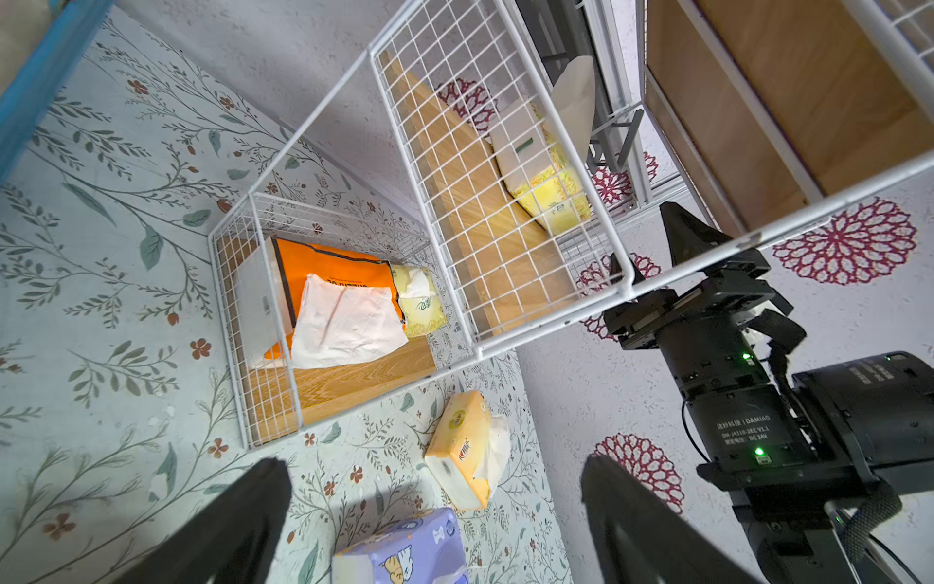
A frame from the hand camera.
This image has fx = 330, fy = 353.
Query: If you want to line up with the purple tissue pack at (413, 552), is it a left or a right move?
Result: Left for the purple tissue pack at (413, 552).
Query: The purple tissue pack at (413, 552): how far in front of the fingers, along the direction the hand points? (in cm)
Result: The purple tissue pack at (413, 552): 10.6 cm.
